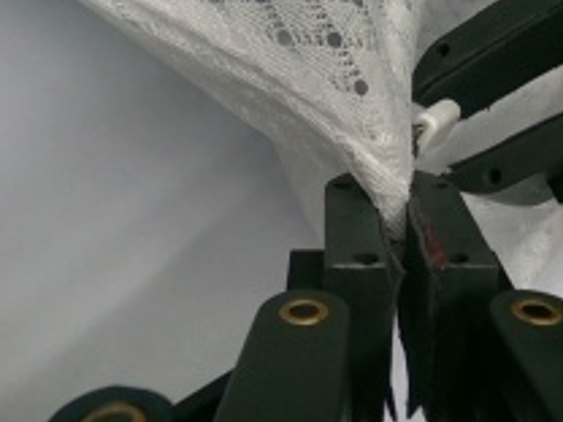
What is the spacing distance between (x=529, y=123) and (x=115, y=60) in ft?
0.380

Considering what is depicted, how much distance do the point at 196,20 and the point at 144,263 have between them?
0.067 metres

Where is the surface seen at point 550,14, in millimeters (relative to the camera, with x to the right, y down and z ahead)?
(56, -41, 117)

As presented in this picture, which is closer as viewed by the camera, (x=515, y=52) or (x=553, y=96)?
(x=515, y=52)

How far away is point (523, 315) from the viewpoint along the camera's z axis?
0.211 ft

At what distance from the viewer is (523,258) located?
0.495 ft

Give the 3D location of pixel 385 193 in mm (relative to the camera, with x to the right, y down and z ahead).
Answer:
(16, -3, 87)

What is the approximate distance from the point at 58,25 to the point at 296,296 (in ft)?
0.385

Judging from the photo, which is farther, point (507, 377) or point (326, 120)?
point (326, 120)

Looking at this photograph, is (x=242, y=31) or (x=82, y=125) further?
(x=82, y=125)

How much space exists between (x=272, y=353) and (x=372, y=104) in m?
0.042

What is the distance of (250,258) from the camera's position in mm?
144

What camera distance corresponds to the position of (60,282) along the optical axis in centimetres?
13.6

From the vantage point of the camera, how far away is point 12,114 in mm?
146

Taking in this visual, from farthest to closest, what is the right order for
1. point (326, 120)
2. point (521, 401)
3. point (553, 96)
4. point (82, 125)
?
point (553, 96) → point (82, 125) → point (326, 120) → point (521, 401)

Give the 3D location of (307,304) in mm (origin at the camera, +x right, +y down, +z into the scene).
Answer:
(3, 11, 70)

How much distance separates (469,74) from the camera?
0.132 meters

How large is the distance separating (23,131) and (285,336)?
0.351 ft

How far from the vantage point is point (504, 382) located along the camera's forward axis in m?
0.061

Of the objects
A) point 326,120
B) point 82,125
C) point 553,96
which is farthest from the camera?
point 553,96

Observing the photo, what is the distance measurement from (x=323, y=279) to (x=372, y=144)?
22 mm

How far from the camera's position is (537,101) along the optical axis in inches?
6.59

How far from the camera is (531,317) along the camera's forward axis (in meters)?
0.064
